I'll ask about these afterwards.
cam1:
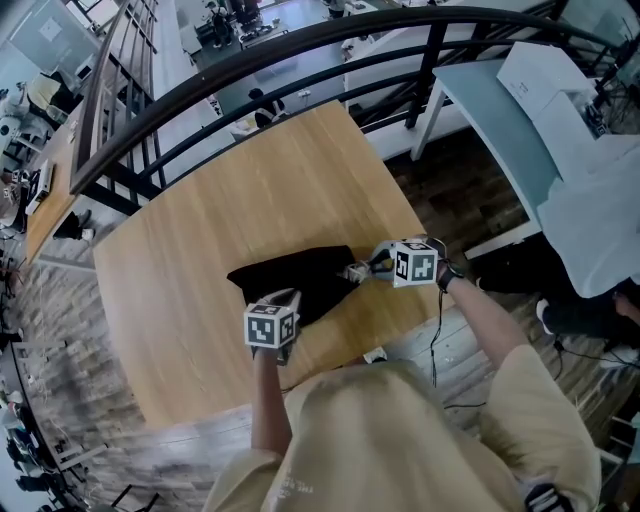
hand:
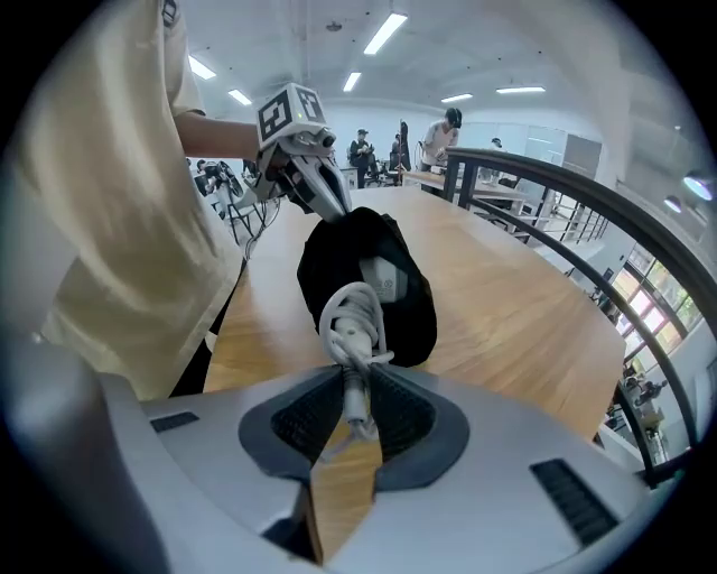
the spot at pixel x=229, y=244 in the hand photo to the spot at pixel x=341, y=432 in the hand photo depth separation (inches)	6.9
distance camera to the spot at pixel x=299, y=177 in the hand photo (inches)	7.2
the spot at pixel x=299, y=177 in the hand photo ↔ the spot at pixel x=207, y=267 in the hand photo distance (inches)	8.9
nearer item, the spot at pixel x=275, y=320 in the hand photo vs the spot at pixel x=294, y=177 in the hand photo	spot at pixel x=294, y=177 in the hand photo
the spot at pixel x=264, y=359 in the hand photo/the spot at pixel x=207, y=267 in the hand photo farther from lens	spot at pixel x=207, y=267 in the hand photo
